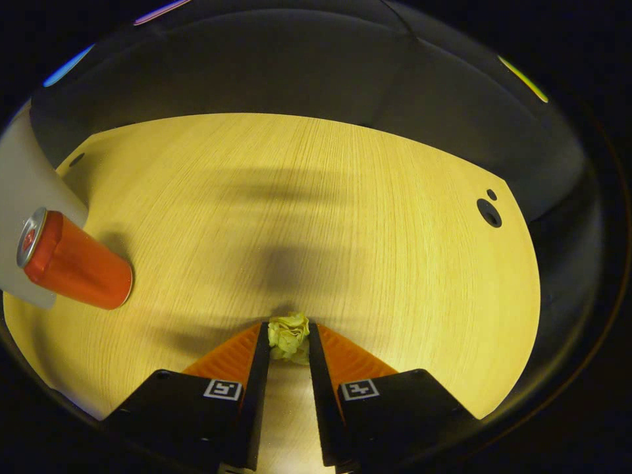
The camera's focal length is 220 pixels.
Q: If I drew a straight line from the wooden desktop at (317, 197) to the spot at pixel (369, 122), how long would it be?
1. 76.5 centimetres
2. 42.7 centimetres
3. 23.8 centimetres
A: 3. 23.8 centimetres
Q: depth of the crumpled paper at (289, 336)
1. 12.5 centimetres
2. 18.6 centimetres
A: 1. 12.5 centimetres
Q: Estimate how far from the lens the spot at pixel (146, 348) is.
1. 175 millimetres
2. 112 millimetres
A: 2. 112 millimetres
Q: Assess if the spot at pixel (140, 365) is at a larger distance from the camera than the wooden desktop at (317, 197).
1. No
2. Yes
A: 1. No
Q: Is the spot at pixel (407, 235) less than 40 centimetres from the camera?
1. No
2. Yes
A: 2. Yes
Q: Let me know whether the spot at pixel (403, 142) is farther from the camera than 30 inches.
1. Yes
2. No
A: 2. No
